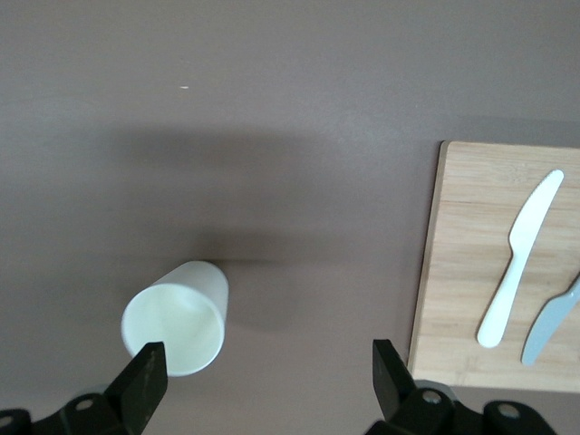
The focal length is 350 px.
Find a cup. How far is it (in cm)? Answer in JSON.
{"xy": [179, 312], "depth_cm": 33.3}
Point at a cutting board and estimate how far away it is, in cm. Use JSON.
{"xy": [486, 180], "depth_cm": 30.5}
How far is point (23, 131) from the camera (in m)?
0.309
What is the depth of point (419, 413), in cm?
9.7
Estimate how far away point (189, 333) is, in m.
0.310
